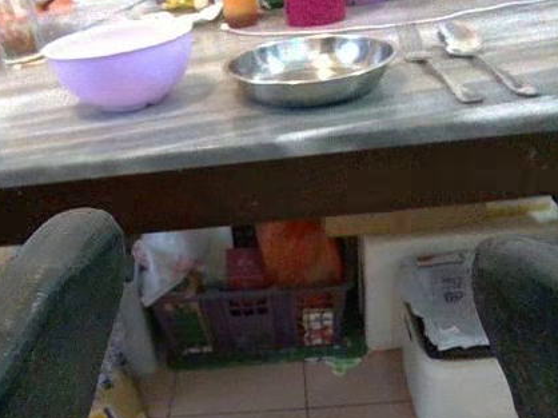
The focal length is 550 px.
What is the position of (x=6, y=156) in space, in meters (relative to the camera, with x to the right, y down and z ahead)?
(-0.231, -0.044, 0.455)

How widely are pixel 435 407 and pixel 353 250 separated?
0.327 m

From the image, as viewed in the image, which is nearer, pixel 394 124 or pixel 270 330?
pixel 394 124

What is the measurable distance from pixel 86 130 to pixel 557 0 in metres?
0.613

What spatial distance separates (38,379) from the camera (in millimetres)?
65

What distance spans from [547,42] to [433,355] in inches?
20.27

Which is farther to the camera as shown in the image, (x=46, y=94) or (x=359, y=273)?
(x=359, y=273)

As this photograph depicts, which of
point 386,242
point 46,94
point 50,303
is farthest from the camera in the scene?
point 386,242

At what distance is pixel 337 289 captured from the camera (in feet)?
3.582

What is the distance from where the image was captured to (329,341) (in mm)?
1174

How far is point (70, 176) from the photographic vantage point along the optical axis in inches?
17.26

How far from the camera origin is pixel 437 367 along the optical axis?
0.887m

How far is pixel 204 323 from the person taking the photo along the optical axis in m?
1.150

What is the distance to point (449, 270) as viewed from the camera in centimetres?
96.7

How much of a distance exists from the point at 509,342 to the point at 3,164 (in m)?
0.442

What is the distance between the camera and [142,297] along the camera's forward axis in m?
1.100

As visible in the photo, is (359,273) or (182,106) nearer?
(182,106)

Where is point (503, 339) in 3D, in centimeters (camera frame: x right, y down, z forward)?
(3.7, 2.2, 9.2)

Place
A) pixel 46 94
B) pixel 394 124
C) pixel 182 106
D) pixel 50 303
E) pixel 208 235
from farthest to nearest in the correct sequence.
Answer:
1. pixel 208 235
2. pixel 46 94
3. pixel 182 106
4. pixel 394 124
5. pixel 50 303

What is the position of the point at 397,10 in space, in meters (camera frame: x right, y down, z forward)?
(0.167, -0.281, 0.776)

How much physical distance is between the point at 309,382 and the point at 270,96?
0.805 meters

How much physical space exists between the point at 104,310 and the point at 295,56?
0.499m

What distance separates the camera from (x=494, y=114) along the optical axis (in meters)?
0.417
